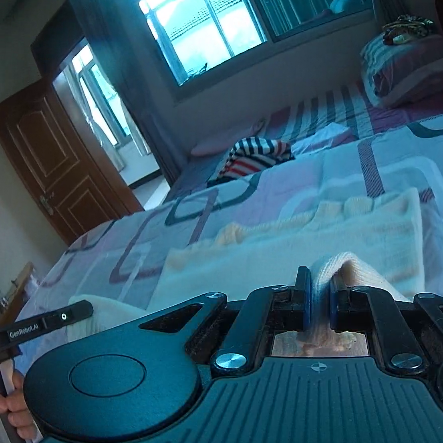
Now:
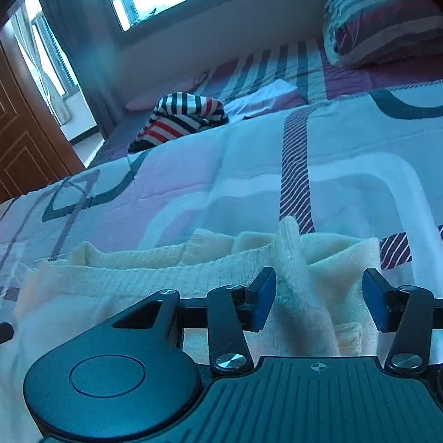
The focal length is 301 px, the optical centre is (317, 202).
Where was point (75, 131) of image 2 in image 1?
[132, 177]
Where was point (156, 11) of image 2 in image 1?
[207, 66]
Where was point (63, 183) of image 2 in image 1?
[179, 201]
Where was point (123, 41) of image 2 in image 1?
[179, 94]
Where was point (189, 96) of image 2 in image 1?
[261, 139]
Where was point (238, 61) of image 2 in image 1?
[290, 109]
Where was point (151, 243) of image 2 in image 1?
[287, 216]
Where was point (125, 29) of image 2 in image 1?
[181, 83]
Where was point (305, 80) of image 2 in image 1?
[354, 121]
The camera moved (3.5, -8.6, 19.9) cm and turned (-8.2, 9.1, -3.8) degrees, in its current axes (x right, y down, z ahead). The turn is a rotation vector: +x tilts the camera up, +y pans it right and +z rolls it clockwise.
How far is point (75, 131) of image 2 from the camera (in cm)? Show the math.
In image 1: (132, 177)
Lens distortion: too large to triangulate
Depth by eye ~ 302.3 cm
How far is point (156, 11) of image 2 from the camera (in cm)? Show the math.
In image 1: (207, 66)
Lens distortion: too large to triangulate
Depth by eye ~ 154.9 cm
